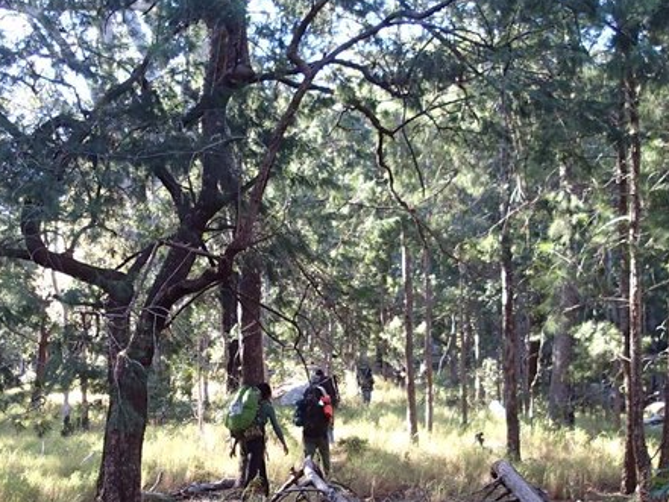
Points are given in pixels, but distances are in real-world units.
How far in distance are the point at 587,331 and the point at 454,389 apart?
13.7 metres

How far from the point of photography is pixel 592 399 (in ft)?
85.3

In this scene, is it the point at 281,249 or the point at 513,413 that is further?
the point at 513,413

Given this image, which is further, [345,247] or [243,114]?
[345,247]

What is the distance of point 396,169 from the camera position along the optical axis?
1064cm

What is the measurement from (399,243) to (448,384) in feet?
58.6

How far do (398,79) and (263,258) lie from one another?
92.4 inches

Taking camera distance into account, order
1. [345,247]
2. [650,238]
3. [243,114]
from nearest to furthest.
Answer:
[243,114], [650,238], [345,247]

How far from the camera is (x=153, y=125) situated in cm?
708

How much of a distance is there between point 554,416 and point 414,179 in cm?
889

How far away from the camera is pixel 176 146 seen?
6947 mm

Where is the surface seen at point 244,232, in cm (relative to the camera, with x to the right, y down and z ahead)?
(-87, -17, 718)

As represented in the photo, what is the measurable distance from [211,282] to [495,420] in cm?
1156

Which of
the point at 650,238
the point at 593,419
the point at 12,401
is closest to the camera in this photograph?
the point at 12,401

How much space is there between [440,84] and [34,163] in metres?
4.08

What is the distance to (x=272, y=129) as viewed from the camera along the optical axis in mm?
8812

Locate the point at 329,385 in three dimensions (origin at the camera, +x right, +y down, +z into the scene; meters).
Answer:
(-0.08, 2.01, 10.97)

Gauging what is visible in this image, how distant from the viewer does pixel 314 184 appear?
30.5ft

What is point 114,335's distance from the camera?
6.96 metres

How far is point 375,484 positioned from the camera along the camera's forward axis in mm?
10260

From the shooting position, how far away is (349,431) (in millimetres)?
15445

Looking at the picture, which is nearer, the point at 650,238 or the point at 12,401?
the point at 12,401

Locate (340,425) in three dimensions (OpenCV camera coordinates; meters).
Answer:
(0.13, 4.02, 16.97)
